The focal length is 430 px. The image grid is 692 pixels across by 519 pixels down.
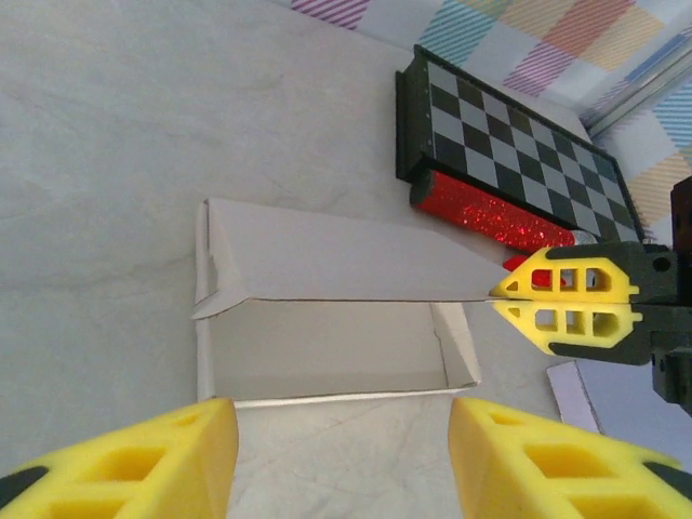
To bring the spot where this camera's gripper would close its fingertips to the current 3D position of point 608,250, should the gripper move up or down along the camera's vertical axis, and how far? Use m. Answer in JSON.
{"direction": "up", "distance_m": 0.040}

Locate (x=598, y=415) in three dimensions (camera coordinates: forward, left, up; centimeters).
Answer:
(35.5, -21.9, -13.1)

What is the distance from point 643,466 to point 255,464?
0.23 meters

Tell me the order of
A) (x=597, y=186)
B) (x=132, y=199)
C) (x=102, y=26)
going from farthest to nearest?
(x=597, y=186) > (x=102, y=26) > (x=132, y=199)

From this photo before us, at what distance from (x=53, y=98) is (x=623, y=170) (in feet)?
2.77

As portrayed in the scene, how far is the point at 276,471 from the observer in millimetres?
252

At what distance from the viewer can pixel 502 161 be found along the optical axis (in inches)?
18.23

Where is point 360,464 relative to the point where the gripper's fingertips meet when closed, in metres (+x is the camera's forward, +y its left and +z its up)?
(0.186, -0.013, -0.099)

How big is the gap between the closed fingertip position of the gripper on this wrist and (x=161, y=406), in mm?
186

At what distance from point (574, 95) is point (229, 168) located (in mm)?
647

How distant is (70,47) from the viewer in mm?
323

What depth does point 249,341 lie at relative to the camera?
28.2 centimetres

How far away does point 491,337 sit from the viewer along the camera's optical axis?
1.274 ft

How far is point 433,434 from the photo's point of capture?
314mm

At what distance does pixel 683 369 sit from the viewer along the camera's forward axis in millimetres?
186

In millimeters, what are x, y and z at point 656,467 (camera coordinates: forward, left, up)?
(62, -46, -30)

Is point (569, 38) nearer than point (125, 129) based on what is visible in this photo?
No

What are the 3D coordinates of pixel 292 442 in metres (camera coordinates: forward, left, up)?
(0.265, 0.030, -0.114)

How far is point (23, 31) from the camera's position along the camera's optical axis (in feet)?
1.02

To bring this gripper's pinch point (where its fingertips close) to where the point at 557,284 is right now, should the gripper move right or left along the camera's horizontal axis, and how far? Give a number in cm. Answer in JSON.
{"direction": "right", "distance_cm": 9.8}

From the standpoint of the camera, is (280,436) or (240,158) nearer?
(280,436)

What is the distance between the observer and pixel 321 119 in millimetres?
419

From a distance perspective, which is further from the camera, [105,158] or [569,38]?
[569,38]

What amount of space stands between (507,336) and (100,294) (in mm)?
340

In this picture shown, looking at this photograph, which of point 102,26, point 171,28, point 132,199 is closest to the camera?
point 132,199

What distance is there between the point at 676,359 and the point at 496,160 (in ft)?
1.02

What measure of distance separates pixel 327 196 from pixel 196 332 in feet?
0.55
